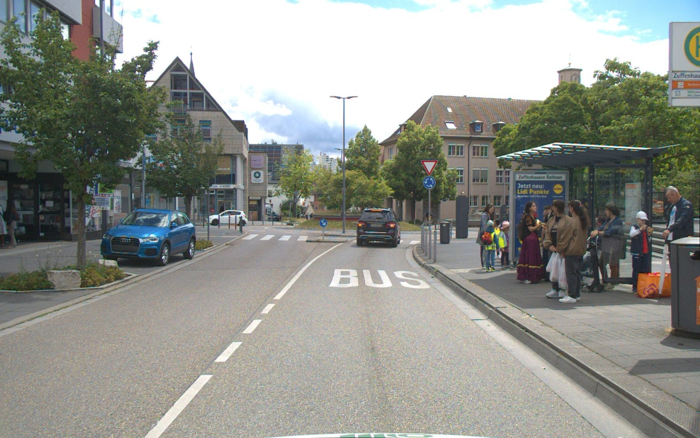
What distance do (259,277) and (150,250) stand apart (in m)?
4.54

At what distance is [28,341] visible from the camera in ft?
23.9

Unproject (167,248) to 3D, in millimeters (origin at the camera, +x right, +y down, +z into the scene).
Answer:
(-5677, 938, 17801)

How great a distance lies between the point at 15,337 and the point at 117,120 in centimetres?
645

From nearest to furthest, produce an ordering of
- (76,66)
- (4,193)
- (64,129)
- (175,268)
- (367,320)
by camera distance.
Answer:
(367,320) < (64,129) < (76,66) < (175,268) < (4,193)

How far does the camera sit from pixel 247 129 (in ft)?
236

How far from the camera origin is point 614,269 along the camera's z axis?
409 inches

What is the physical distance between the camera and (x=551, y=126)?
218 ft

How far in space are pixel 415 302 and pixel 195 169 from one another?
1595cm

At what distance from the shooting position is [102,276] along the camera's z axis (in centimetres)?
1351

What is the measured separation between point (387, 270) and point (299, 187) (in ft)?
200

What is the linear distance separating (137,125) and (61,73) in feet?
6.50

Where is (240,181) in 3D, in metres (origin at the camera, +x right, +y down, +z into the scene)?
(-12.67, -3.51, 64.45)

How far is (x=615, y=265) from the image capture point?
34.2 ft

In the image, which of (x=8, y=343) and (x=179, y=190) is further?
(x=179, y=190)

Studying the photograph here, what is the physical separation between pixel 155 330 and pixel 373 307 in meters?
3.63

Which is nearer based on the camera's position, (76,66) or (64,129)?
(64,129)

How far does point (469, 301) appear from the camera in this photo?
429 inches

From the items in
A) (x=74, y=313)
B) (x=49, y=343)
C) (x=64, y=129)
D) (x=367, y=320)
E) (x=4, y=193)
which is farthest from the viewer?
(x=4, y=193)

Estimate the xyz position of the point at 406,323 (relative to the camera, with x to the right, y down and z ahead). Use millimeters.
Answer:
(732, 1477, 8476)

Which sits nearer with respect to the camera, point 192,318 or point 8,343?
point 8,343

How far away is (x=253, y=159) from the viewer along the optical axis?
7635 cm

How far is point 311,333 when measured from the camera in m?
7.73
